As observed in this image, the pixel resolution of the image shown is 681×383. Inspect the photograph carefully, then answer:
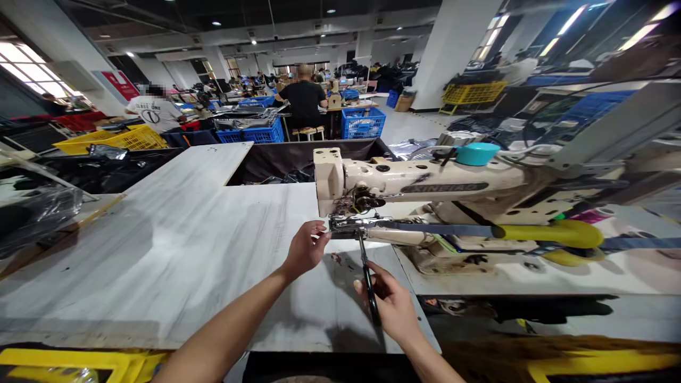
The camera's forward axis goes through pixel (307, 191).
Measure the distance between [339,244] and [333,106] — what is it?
2.390m

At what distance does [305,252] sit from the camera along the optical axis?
12.86 inches

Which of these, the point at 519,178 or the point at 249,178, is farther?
the point at 249,178

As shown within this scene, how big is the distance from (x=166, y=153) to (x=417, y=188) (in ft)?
6.474

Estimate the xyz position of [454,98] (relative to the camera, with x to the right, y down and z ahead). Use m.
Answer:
(3.095, -2.607, 3.472)

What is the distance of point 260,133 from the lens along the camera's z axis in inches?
69.26

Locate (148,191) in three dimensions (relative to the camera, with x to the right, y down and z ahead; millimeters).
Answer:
(-877, 3, 909)

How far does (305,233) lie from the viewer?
1.150 feet

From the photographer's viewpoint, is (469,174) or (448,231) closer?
(469,174)

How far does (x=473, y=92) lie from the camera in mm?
3233

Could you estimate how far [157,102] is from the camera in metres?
1.836

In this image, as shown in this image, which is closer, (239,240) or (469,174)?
(469,174)

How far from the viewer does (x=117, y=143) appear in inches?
76.73

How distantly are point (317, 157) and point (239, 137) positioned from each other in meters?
1.848

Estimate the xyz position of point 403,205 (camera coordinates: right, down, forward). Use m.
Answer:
(0.395, 0.080, 0.679)

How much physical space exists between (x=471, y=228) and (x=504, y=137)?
1.812 ft

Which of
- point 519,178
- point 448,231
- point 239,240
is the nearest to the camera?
point 519,178

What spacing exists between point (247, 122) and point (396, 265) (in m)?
1.880

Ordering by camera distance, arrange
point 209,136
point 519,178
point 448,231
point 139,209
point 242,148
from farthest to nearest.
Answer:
point 209,136 → point 242,148 → point 139,209 → point 448,231 → point 519,178

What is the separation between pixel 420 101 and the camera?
12.649ft

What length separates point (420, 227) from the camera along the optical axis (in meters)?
0.346

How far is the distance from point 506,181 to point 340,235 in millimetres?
312

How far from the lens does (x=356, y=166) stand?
0.833 ft
